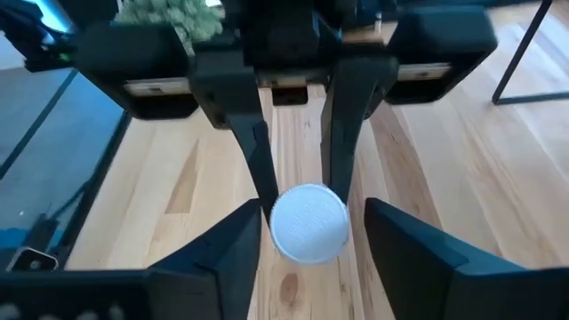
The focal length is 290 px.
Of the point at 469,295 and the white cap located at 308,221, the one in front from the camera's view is the point at 469,295.
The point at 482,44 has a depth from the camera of 12.8 centimeters.
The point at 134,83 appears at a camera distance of 14.3 centimeters.
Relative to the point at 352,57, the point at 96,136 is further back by 31.5 centimeters.
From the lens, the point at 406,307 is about 7.6 centimeters away.
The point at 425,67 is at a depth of 14.3 centimeters.
